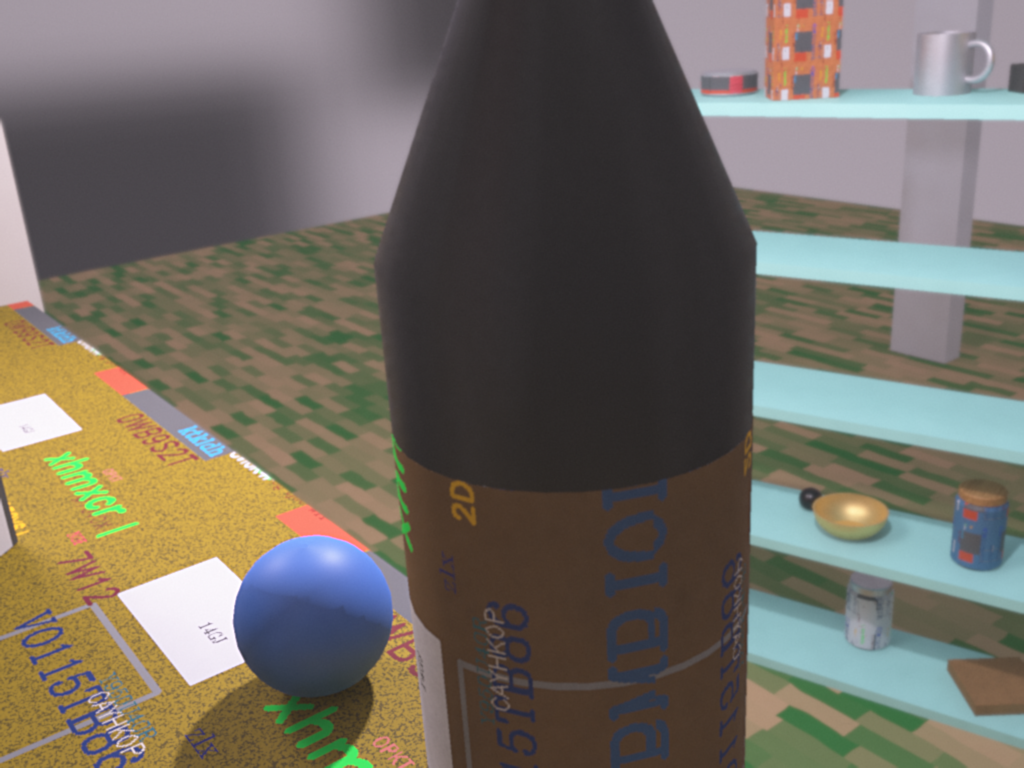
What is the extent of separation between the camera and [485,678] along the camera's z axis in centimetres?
20.6

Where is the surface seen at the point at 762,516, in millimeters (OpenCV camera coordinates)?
(419, 222, 1736)

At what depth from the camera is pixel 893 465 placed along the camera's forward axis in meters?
2.430

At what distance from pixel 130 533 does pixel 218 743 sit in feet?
0.584

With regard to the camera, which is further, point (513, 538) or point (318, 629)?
point (318, 629)

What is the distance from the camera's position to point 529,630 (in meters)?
0.198

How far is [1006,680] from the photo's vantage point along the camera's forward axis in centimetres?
161.9

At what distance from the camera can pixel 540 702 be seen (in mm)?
203

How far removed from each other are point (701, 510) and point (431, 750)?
0.089 metres

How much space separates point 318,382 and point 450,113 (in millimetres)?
3074

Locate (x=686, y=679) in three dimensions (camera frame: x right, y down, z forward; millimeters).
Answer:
(35, 59, 206)

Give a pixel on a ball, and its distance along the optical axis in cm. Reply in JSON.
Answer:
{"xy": [312, 616], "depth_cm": 34.7}

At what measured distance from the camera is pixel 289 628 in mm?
346

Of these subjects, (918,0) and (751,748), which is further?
(918,0)

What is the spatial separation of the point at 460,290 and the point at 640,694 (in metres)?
0.087

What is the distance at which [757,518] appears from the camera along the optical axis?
5.677 ft

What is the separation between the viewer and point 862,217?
488.8cm

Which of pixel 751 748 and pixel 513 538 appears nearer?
pixel 513 538
